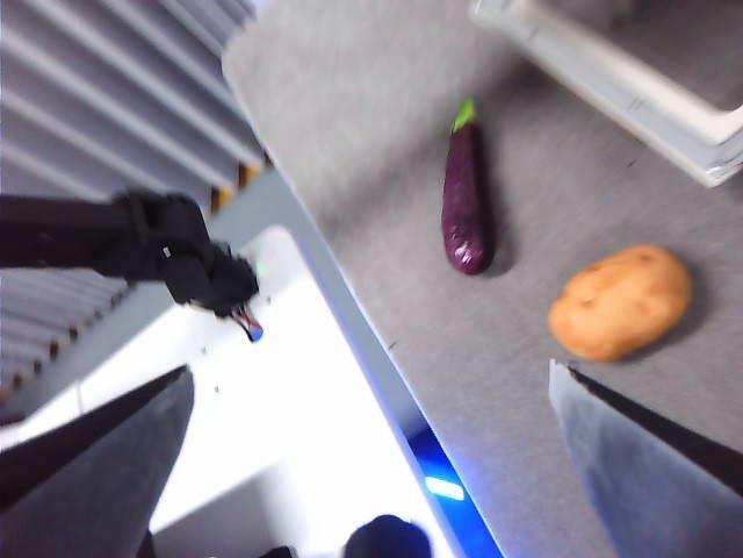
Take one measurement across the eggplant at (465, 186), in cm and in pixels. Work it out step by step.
Actual size ≈ 3.4 cm
Endpoints: (444, 189), (483, 185)
Apparent size = sqrt((483 - 444)^2 + (189 - 185)^2) = 39 px
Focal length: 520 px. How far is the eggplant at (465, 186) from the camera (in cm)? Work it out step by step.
Distance = focal length * actual size / apparent size = 520 * 3.4 / 39 = 45.3 cm
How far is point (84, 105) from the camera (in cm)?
140.2
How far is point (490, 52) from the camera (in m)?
0.524
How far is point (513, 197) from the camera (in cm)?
45.7
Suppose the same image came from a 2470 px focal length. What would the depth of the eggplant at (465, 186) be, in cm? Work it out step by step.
Distance = focal length * actual size / apparent size = 2470 * 3.4 / 39 = 215.3 cm
